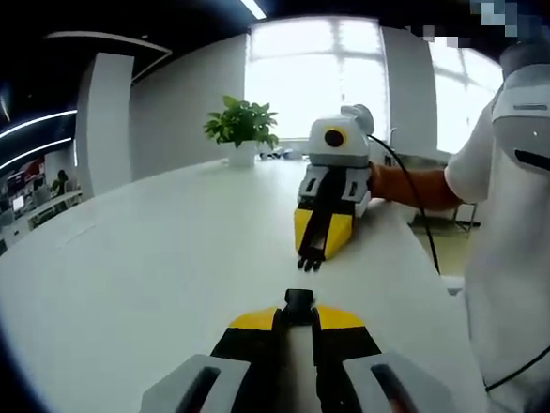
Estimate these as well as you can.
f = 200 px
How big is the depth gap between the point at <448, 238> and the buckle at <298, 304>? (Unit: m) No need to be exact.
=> 1.3 m.
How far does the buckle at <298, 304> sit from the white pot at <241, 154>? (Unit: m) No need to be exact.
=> 0.8 m.
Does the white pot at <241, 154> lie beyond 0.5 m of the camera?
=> Yes.
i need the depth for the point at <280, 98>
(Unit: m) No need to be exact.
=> 2.1 m.
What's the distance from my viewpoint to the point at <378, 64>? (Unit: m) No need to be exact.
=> 1.6 m.
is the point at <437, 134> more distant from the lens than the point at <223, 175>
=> Yes.
